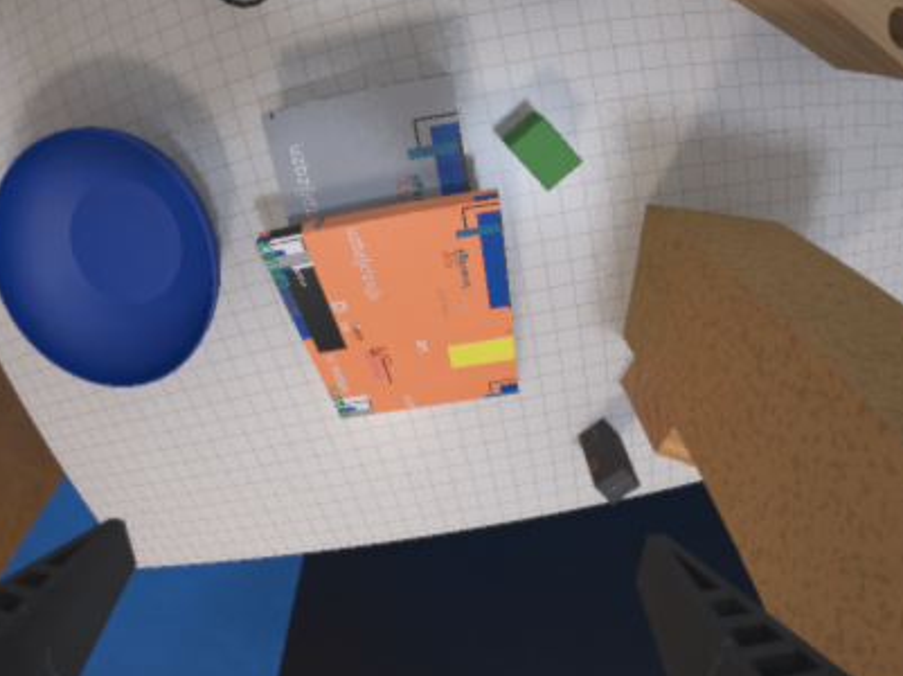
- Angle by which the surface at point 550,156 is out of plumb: 90°
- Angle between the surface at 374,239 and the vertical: 70°
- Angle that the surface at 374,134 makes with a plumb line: 90°
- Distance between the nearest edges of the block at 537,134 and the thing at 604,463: 6 inches
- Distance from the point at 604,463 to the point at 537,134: 7 inches
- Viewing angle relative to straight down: 27°
